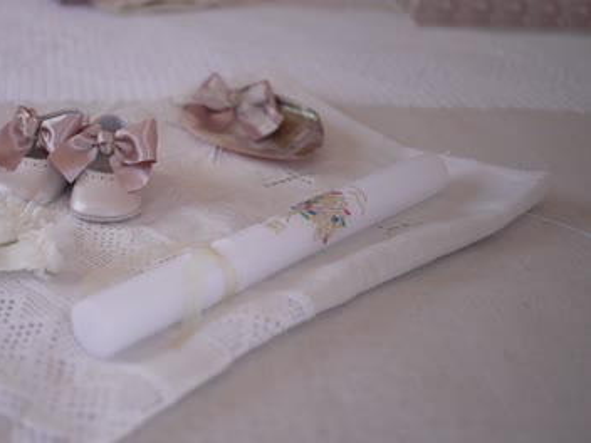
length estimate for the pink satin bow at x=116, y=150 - 0.082 metres.
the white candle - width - 0.035 metres.
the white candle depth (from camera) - 0.566 metres.
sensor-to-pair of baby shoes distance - 0.642 metres.
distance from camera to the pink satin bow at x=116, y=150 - 0.651 metres.
